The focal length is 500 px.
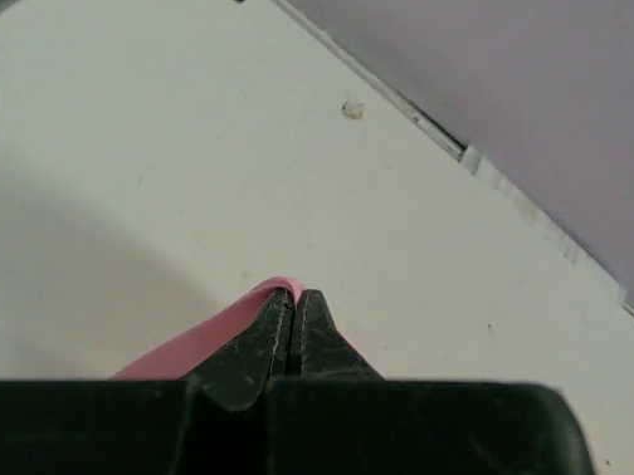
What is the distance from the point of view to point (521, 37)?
1.646 ft

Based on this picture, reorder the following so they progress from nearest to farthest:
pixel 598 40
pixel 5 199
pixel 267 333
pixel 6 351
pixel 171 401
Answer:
1. pixel 171 401
2. pixel 267 333
3. pixel 6 351
4. pixel 5 199
5. pixel 598 40

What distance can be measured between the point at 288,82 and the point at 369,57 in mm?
145

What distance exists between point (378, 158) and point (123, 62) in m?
0.254

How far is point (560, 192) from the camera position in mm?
628

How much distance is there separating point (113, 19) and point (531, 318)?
511mm

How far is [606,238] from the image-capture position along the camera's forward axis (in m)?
0.651

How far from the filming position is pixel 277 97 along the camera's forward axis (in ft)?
1.549

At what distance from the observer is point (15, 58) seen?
0.356 m

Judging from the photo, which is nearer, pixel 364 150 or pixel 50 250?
pixel 50 250

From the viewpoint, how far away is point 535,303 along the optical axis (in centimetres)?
56.3

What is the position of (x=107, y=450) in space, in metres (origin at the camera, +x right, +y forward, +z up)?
(-0.014, 0.032, -0.014)

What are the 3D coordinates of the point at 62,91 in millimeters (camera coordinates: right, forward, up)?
(-189, 365, 109)

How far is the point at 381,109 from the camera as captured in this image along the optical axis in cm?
54.4

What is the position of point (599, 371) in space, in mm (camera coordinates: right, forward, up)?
(336, 580, -160)

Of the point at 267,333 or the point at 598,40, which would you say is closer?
the point at 267,333

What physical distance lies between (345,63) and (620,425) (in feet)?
1.734

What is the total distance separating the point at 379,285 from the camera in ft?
1.488

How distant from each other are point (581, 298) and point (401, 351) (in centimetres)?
31.1

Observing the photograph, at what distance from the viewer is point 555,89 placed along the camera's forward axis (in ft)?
1.738

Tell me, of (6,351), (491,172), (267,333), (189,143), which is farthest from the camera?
(491,172)

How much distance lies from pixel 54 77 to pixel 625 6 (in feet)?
1.611
